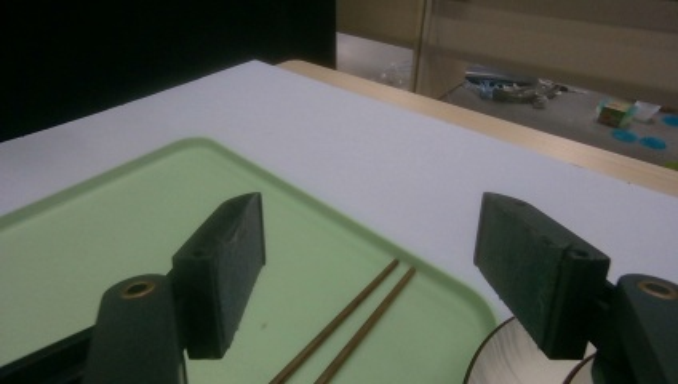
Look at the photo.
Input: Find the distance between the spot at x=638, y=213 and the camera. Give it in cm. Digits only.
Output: 30.0
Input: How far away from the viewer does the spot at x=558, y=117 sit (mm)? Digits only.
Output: 1730
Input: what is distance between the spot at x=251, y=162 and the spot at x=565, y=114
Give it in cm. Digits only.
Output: 190.7
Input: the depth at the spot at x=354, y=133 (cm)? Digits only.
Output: 42.5
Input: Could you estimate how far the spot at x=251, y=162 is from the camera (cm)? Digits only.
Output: 36.1
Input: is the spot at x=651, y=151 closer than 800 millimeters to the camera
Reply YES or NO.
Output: NO
